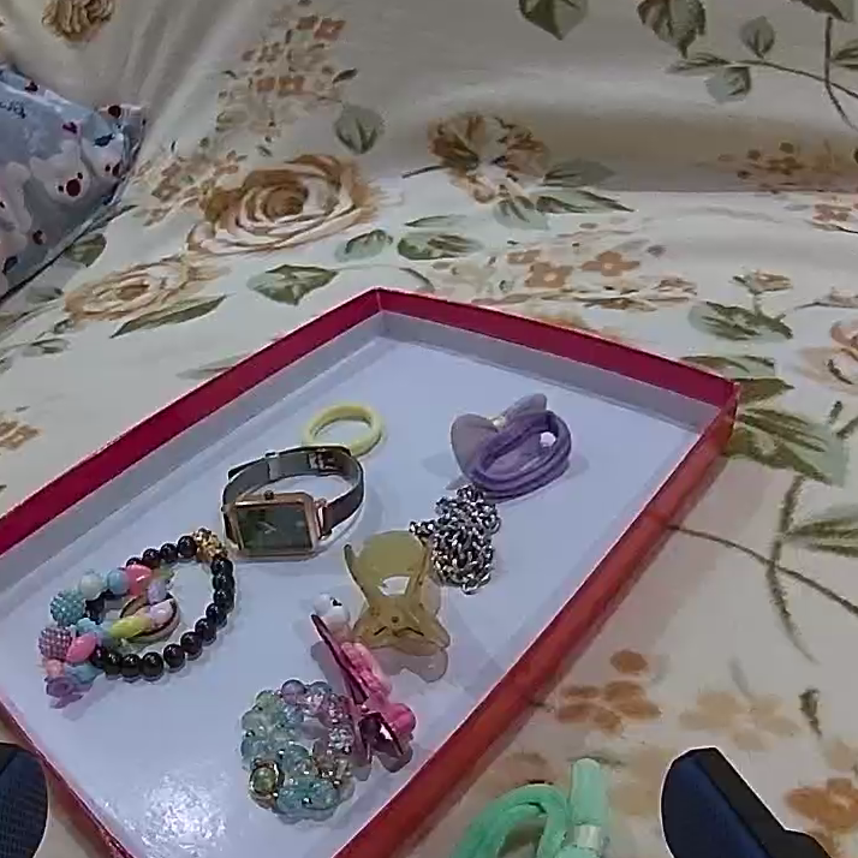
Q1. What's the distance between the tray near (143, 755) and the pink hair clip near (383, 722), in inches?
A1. approx. 3.2in

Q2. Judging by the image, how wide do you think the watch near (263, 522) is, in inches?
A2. approx. 2.1in

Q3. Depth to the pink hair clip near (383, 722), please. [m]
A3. approx. 0.200m

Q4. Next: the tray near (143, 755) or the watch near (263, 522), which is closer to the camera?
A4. the tray

